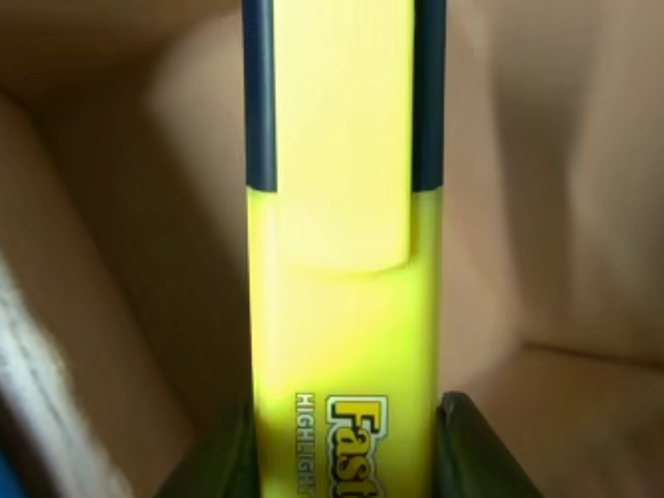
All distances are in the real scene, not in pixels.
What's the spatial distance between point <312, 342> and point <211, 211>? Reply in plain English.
Just about 19.3 centimeters.
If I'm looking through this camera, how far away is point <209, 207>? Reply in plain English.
26.1 centimeters or so.
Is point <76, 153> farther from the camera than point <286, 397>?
yes
